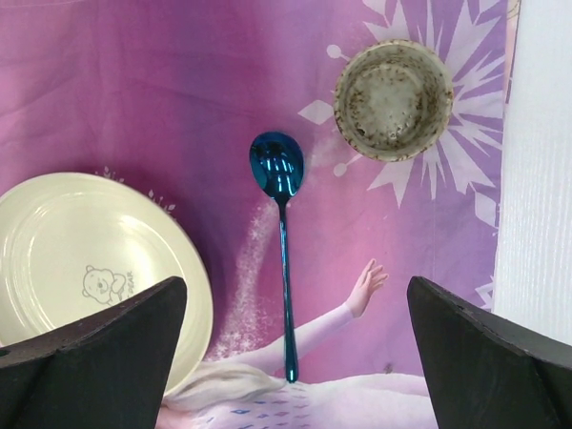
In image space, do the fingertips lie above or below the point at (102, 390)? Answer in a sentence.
In the picture, the fingertips are above the point at (102, 390).
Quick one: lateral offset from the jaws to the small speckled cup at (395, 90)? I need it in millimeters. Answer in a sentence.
Centering the tool tip on the small speckled cup at (395, 90) calls for a sideways translation of 66 millimeters to the right.
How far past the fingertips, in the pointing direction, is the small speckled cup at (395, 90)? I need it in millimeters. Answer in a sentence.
The approach-axis offset between the TCP and the small speckled cup at (395, 90) is 158 millimeters.
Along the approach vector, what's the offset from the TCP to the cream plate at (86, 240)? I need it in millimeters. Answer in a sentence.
The forward offset of the cream plate at (86, 240) from the gripper's fingertips along the gripper's axis is 109 millimeters.
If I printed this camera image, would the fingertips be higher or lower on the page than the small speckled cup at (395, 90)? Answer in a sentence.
In the camera image, the fingertips appear lower than the small speckled cup at (395, 90).
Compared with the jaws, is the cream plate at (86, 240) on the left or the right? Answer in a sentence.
In the photo, the cream plate at (86, 240) is found to the left of the gripper.
